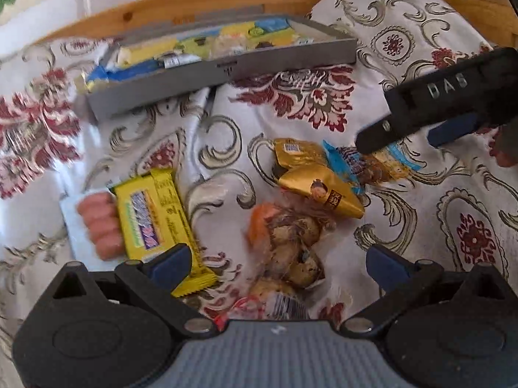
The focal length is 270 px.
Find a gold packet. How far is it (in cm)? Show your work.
Position in the image: (316, 182)
Edges: (290, 169), (363, 206)
Apparent span = √((363 − 290)² + (206 − 169)²) = 82 px
Real span ≈ 6.0 cm
Distance from the camera = focal length × real span ÷ apparent span = 270 × 6.0 ÷ 82 = 19.8 cm
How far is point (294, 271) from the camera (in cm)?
14.8
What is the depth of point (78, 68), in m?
0.29
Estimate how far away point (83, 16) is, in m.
0.39
